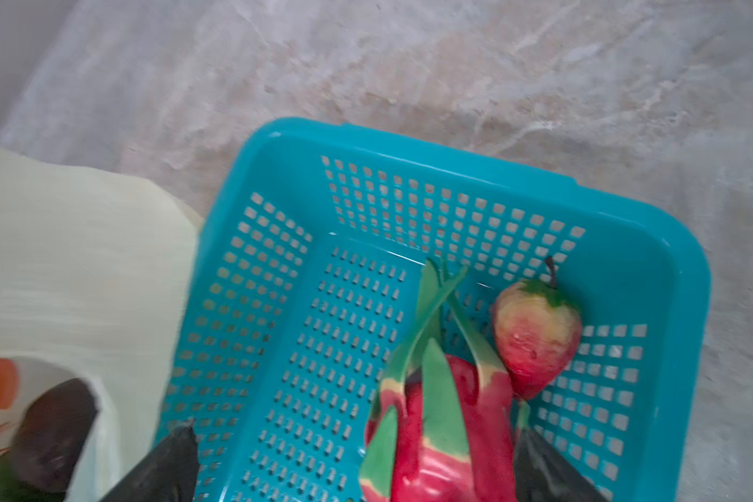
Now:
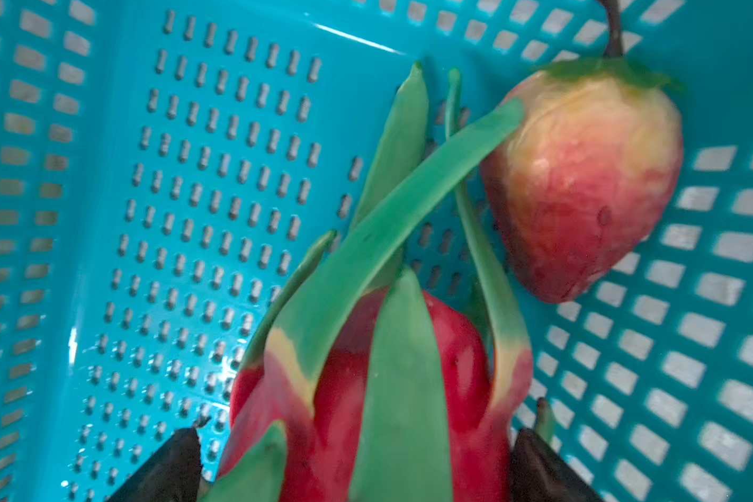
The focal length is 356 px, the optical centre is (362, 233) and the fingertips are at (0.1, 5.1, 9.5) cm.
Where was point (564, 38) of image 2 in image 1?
[535, 278]
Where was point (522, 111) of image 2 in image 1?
[505, 300]
